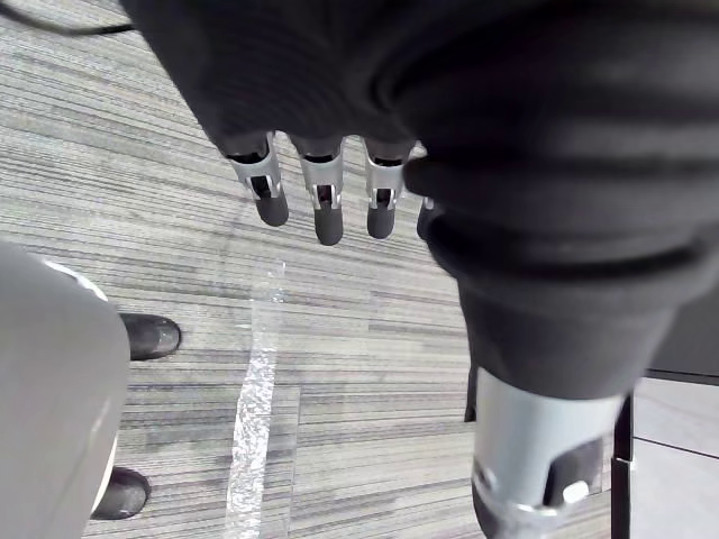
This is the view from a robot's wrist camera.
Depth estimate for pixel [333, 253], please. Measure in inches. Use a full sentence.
In camera coordinates, pixel [333, 253] has a depth of 25.7 inches.
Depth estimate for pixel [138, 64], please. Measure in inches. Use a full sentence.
In camera coordinates, pixel [138, 64] has a depth of 19.8 inches.
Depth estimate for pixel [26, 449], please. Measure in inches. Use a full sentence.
In camera coordinates, pixel [26, 449] has a depth of 6.0 inches.
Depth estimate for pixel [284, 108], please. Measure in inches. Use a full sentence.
In camera coordinates, pixel [284, 108] has a depth of 2.9 inches.
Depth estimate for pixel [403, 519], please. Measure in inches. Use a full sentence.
In camera coordinates, pixel [403, 519] has a depth of 27.4 inches.
